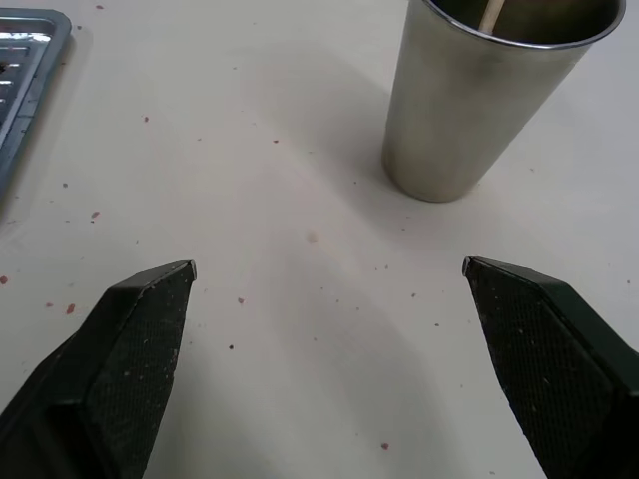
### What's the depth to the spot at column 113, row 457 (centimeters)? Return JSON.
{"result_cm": 6.1}

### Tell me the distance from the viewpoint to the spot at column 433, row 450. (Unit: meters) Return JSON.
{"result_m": 0.128}

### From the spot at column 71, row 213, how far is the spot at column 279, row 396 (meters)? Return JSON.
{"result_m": 0.123}

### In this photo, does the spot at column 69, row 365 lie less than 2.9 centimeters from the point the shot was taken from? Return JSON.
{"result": false}

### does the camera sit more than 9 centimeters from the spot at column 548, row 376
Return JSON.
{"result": false}

